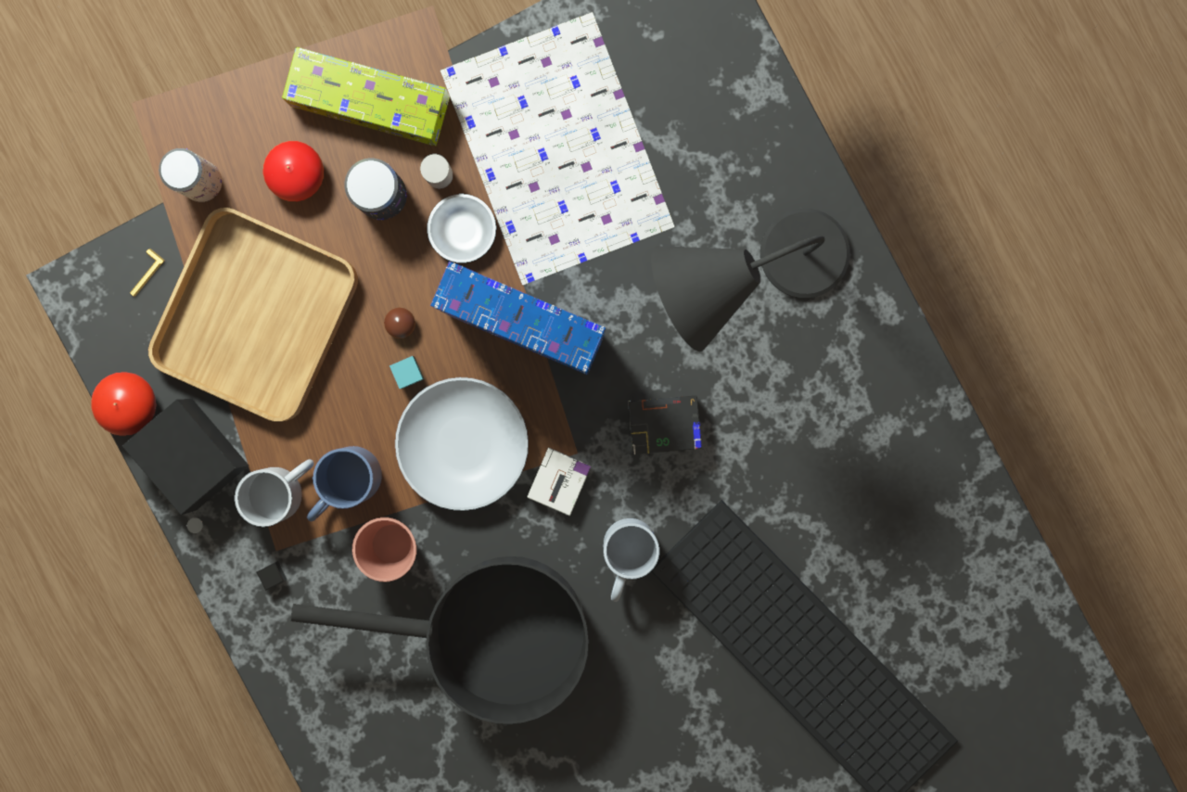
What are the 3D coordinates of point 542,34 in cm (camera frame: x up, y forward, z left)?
(46.7, 246.0, 6.6)

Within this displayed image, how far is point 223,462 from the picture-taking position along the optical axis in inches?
93.15

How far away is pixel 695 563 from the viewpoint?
8.020 feet

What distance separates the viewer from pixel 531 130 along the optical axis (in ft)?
8.072

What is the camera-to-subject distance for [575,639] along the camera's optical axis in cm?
245.7

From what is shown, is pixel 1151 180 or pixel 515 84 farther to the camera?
pixel 1151 180

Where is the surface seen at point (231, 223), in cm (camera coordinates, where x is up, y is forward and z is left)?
(22.3, 245.8, 46.7)

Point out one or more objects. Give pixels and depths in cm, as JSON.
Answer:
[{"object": "hex key", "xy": [149, 272], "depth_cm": 245.4}, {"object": "can", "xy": [376, 188], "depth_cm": 233.9}]

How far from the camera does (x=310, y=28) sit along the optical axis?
10.174ft

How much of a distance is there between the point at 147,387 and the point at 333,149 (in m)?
0.386

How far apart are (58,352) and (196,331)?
736mm

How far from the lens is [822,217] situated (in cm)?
244.3

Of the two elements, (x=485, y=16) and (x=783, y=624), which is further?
(x=485, y=16)

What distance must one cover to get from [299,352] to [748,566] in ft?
2.104

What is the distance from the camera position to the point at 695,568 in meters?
2.444

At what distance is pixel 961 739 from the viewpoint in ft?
8.076

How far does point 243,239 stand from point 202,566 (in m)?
0.425
